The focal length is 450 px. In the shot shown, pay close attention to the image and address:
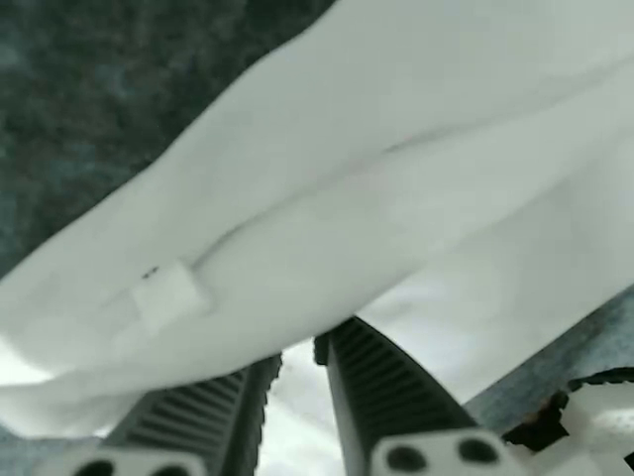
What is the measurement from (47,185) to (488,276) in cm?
11.8

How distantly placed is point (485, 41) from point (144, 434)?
0.361 ft

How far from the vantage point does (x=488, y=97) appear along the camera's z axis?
0.319 feet

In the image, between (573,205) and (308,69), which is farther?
(573,205)

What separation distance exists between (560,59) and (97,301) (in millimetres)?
128

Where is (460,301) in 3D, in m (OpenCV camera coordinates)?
(0.045, 0.019, 0.139)

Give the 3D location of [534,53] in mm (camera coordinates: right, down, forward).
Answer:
(46, -39, 95)

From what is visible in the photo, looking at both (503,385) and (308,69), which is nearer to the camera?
(308,69)

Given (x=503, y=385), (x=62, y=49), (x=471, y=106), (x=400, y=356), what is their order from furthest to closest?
(x=503, y=385)
(x=400, y=356)
(x=471, y=106)
(x=62, y=49)

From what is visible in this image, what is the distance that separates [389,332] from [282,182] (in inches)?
2.24

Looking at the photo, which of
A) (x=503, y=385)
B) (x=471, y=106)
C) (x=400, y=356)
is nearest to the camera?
(x=471, y=106)

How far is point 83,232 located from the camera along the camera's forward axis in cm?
11.1

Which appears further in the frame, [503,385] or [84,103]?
[503,385]

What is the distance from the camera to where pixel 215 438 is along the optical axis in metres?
0.098

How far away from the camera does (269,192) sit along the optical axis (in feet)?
0.396

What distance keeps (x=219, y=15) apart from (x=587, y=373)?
0.213 m

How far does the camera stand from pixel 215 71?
0.279 feet

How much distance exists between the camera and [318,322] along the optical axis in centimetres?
13.7

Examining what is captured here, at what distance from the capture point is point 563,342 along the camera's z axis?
0.180 meters

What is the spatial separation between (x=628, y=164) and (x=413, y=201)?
0.065 m

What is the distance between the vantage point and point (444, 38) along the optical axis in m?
0.087

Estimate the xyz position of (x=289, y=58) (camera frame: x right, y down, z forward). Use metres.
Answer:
(-0.005, -0.033, 0.082)

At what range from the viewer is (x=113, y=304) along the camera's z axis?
125 mm
